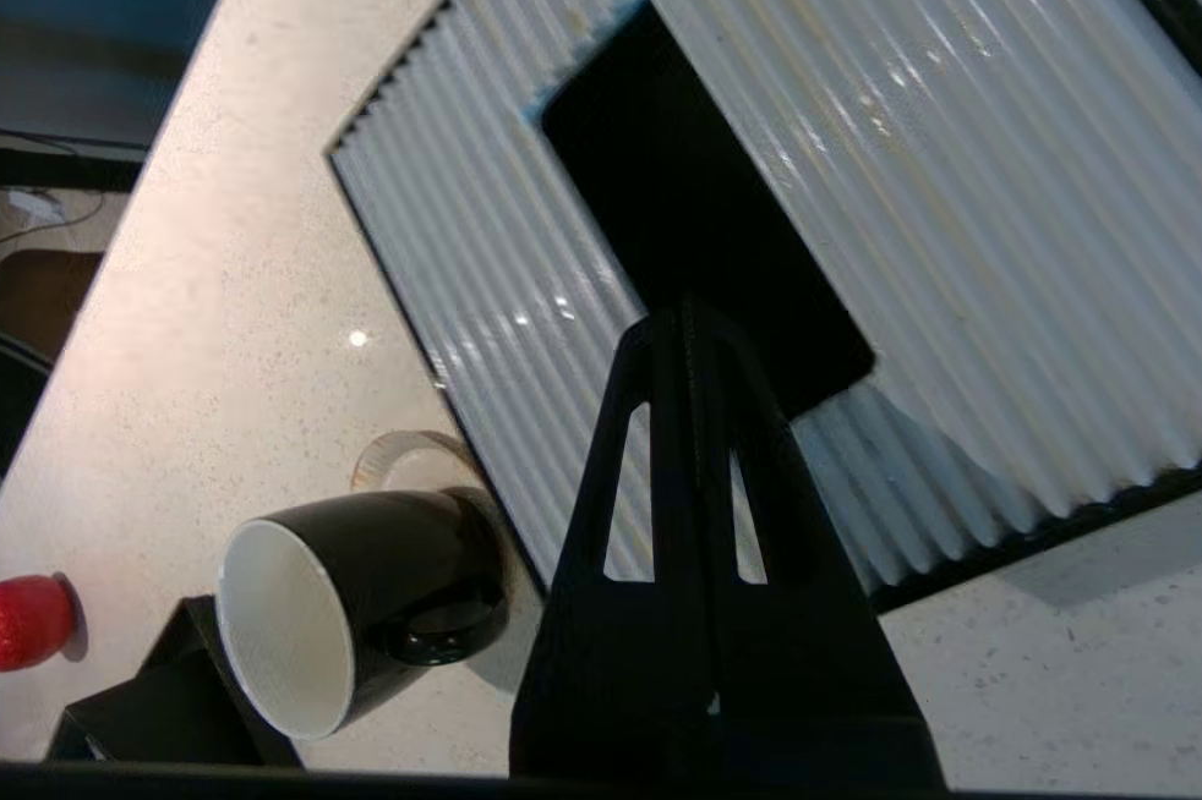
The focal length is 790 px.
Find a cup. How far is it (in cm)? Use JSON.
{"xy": [360, 587], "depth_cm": 29.6}
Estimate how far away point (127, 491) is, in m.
0.581
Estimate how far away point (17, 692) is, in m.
0.779
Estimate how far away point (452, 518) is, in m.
0.356
